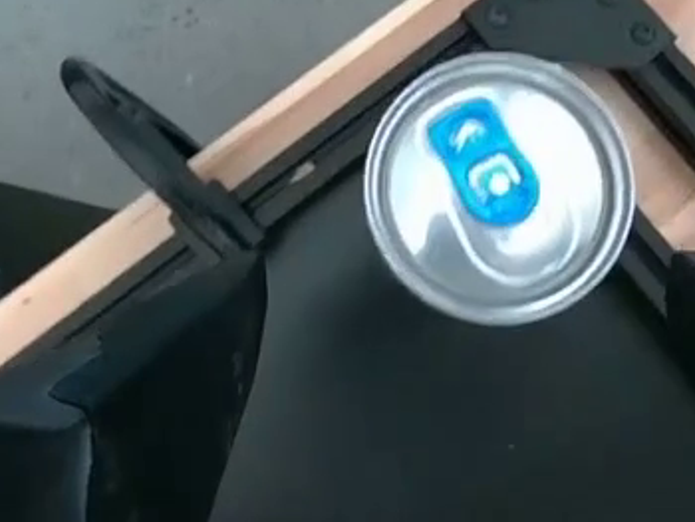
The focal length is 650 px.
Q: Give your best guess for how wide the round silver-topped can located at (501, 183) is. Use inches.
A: 2.1 in
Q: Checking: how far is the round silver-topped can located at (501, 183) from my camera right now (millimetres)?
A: 124 mm
